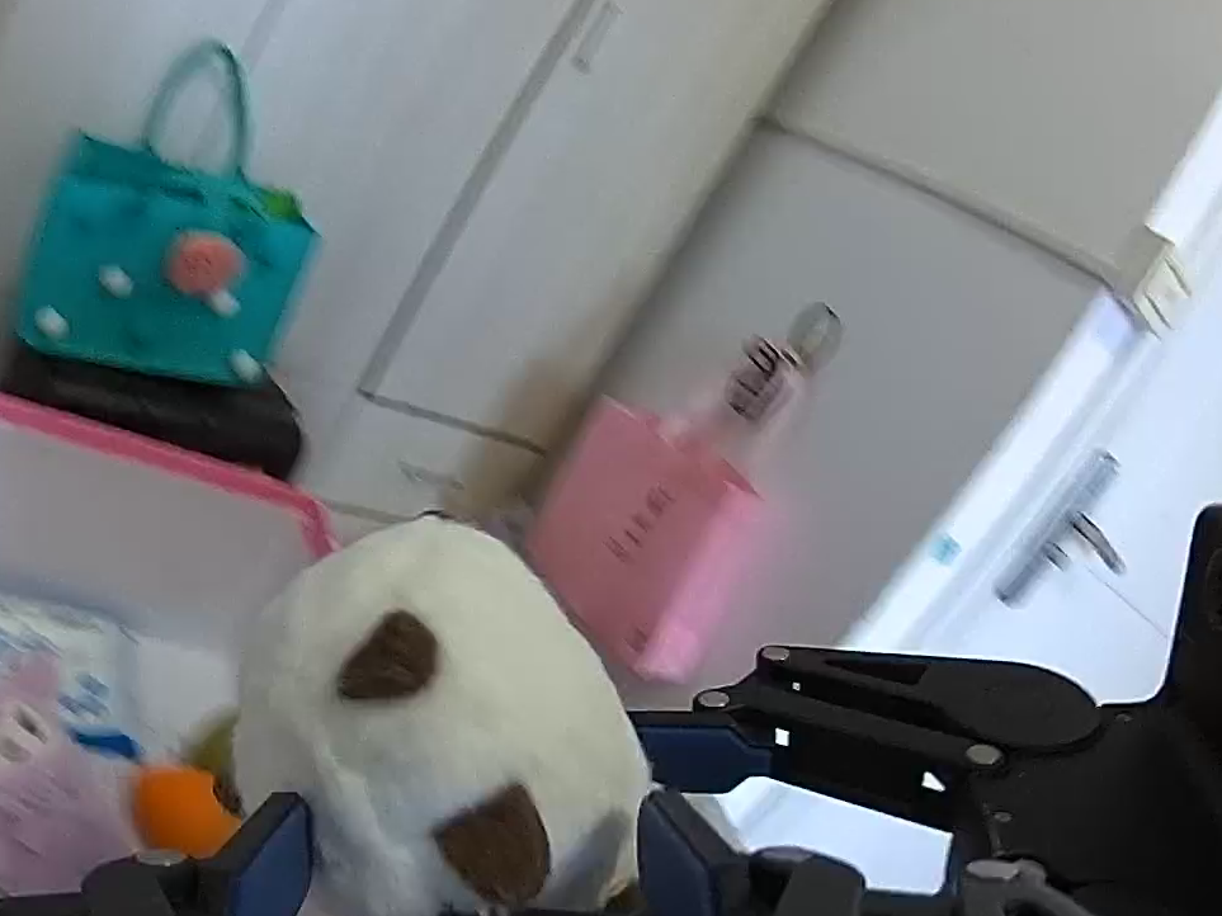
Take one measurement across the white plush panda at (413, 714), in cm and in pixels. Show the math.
Actual size ≈ 6.9 cm
Endpoints: (336, 554), (508, 909)
Size in pixels = √((508 − 336)² + (909 − 554)²) = 394 px
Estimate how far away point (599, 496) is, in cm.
127.0
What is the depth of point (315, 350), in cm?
124.4
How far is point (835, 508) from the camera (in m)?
1.04
